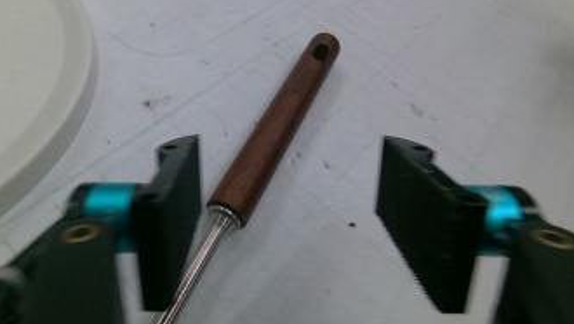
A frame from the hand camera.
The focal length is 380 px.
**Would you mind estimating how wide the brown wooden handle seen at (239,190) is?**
Roughly 1.6 centimetres.

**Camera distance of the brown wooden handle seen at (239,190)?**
Close to 14.9 centimetres.

